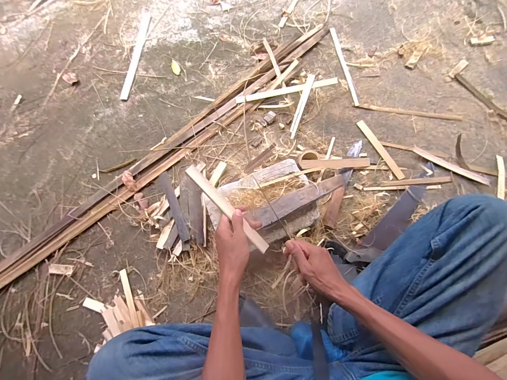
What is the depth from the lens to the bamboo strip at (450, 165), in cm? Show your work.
Edges: (411, 148), (490, 184)
Actual span across the view: about 26.8 cm
Span in the image = sqrt((490 - 411)^2 + (184 - 148)^2) = 87 px
Focal length: about 250 px
Distance = focal length * actual span / span in the image = 250 * 26.8 / 87 = 77.0 cm
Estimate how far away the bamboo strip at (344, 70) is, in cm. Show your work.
Edges: (331, 27), (358, 106)
Actual span across the view: about 30.2 cm
Span in the image = sqrt((358 - 331)^2 + (106 - 27)^2) = 83 px
Distance = focal length * actual span / span in the image = 250 * 30.2 / 83 = 91.0 cm
